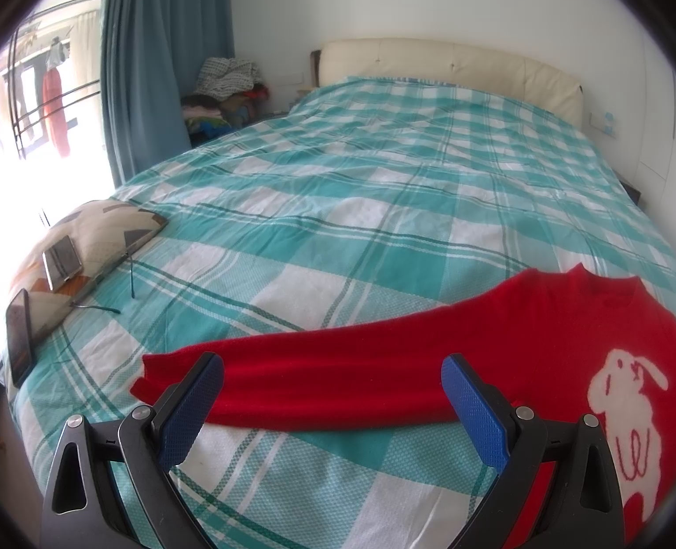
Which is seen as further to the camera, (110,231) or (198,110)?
(198,110)

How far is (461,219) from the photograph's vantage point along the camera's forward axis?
362 millimetres

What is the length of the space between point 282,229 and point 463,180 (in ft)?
1.28

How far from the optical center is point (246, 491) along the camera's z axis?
0.438 feet

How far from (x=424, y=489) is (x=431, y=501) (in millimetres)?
11

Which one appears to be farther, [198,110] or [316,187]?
[198,110]

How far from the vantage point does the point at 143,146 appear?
115.4 cm

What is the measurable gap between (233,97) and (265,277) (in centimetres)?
191.4

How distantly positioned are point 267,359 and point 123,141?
5.605 feet

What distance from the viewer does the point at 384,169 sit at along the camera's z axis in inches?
21.01

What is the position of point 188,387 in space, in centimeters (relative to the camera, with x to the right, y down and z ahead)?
(-5.4, 4.0, 8.1)

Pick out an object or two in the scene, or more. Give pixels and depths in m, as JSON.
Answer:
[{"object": "patterned cushion", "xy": [102, 228], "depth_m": 0.360}, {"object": "red sweater", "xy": [532, 338], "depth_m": 0.207}, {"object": "bed", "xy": [378, 198], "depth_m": 0.416}]

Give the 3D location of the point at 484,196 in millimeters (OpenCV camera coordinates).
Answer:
(269, -144, 434)

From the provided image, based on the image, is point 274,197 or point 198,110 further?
point 198,110

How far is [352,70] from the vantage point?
1.27 meters

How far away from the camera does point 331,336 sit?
0.23 m

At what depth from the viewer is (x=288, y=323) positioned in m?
0.25

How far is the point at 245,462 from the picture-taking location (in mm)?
149
